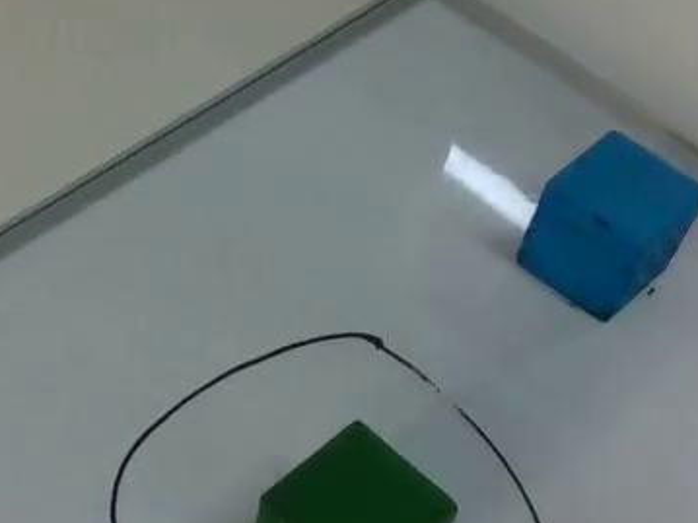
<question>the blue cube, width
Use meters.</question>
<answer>0.064 m.</answer>
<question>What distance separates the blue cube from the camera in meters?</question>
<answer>0.488 m.</answer>
